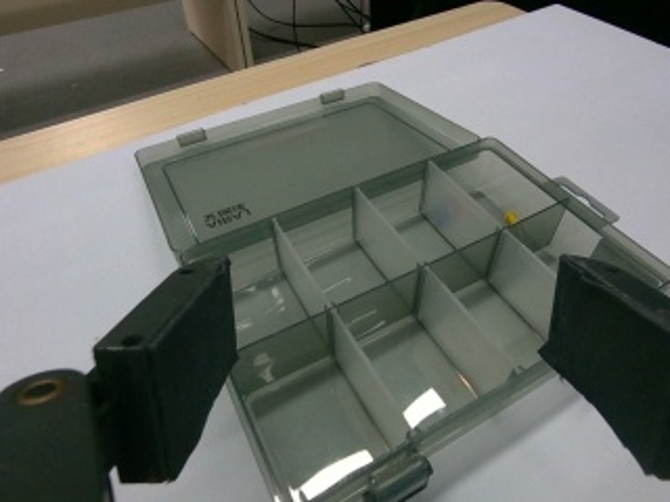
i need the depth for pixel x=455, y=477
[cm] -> Approximately 18.6 cm.
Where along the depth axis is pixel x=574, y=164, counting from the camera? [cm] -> Approximately 32.5 cm.
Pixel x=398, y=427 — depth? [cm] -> Approximately 17.4 cm.
